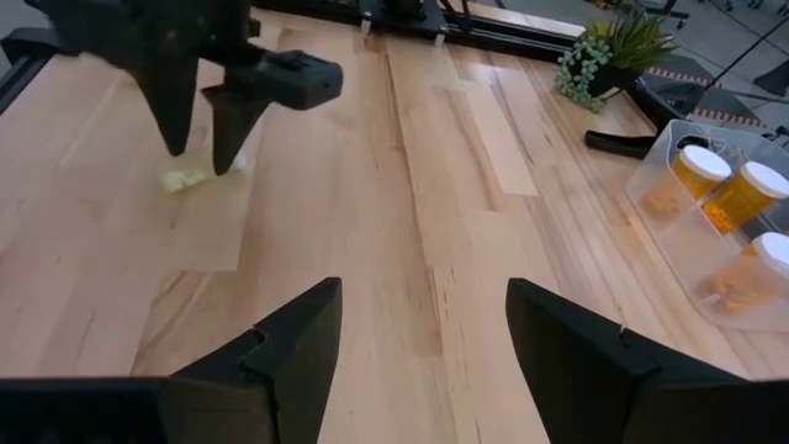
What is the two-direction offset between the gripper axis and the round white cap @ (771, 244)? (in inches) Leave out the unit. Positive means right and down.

[11.2, 2.7]

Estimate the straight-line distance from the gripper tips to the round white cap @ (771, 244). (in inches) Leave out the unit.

13.7

